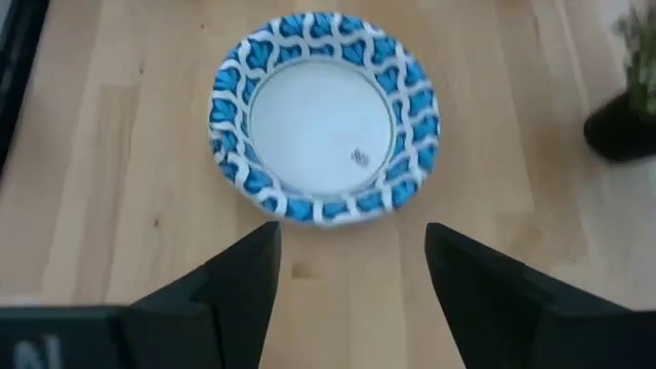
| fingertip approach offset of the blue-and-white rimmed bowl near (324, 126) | 20.5 centimetres |
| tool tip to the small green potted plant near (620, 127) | 34.9 centimetres |
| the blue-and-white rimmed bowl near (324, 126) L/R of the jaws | Left |
